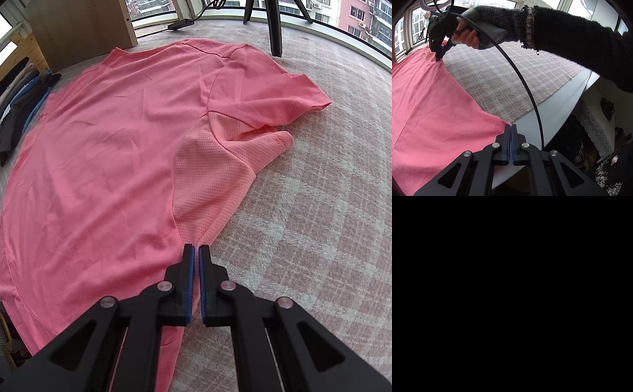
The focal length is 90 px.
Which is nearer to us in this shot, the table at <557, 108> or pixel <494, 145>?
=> Pixel <494, 145>
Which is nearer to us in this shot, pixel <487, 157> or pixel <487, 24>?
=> Pixel <487, 157>
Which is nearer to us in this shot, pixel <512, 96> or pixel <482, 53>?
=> Pixel <512, 96>
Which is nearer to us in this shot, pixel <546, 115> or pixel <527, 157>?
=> Pixel <527, 157>
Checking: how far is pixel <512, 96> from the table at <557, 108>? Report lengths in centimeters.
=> Approximately 10.9 centimeters
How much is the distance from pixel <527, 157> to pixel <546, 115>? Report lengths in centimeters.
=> Approximately 12.6 centimeters
